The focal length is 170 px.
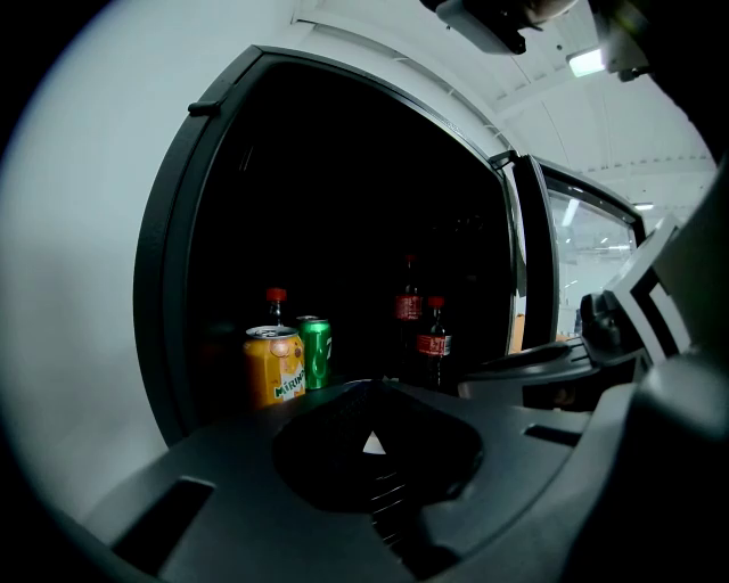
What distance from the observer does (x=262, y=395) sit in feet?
0.44

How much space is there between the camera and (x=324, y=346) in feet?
0.84

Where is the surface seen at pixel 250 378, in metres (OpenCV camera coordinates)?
(-0.110, 0.082, 0.135)

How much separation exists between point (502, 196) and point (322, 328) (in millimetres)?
338

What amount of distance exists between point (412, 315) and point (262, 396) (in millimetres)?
250

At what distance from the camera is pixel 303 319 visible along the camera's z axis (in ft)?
0.83

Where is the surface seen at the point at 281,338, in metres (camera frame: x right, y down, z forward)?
(-0.079, 0.043, 0.149)

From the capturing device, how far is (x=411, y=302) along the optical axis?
298 mm

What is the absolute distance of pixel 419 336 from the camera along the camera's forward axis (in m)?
0.27

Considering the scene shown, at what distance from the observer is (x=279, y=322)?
0.694ft

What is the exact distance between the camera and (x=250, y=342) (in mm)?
140

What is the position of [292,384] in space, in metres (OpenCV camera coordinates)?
(-0.072, 0.090, 0.149)

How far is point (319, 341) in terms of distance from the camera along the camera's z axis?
0.823ft

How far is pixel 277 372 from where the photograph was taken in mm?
141
